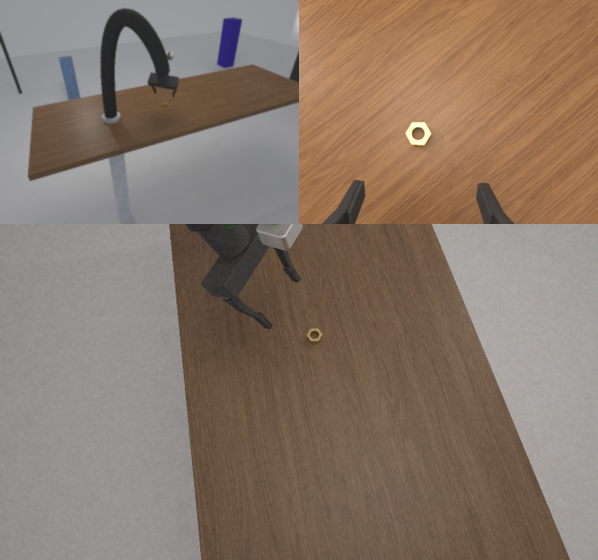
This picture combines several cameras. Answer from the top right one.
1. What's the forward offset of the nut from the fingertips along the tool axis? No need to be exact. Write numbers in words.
four inches
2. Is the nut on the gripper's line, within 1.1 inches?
yes
